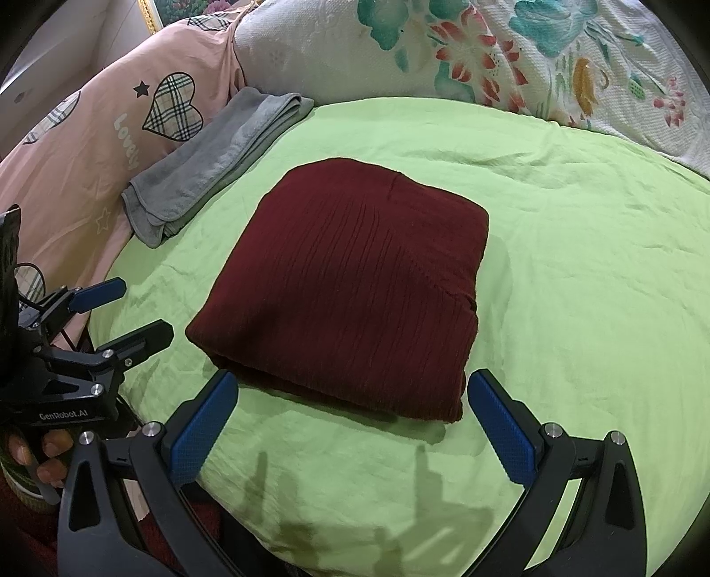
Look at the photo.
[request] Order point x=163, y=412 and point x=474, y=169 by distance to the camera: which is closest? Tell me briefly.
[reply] Point x=163, y=412 is closer to the camera.
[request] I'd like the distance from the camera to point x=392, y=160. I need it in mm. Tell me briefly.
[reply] Estimated at 378 millimeters.
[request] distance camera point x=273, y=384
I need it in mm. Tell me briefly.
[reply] 217 millimeters.
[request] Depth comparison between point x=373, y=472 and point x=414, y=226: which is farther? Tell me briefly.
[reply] Point x=414, y=226 lies farther out.
